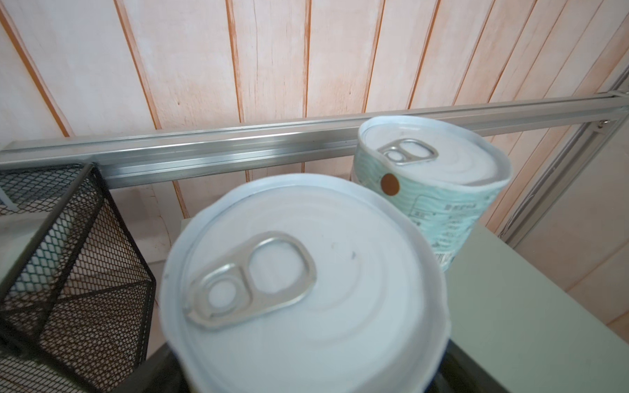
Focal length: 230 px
### Which is nearer in depth, the spot at [33, 117] or the spot at [463, 169]?
Looks like the spot at [463, 169].

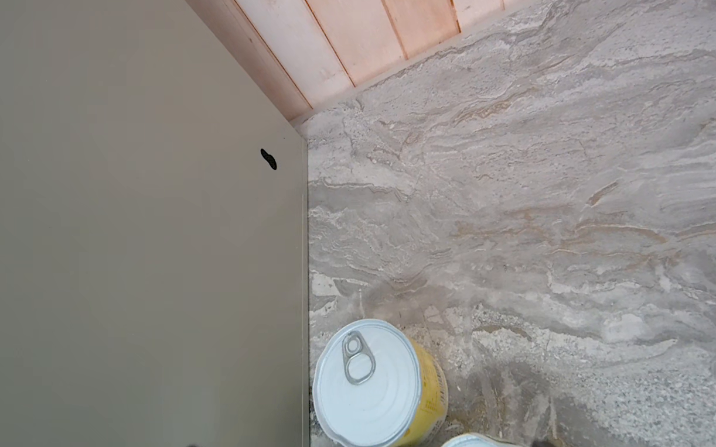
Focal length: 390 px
### Which is nearer in depth, the spot at [231, 47] or the spot at [645, 192]?
Looks like the spot at [645, 192].

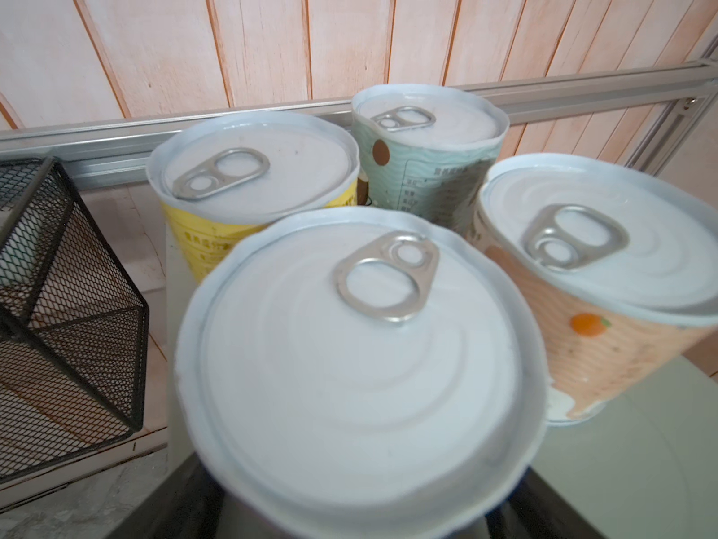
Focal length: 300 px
### Which is nearer in depth, the spot at [295, 167] or the spot at [455, 368]?
Looks like the spot at [455, 368].

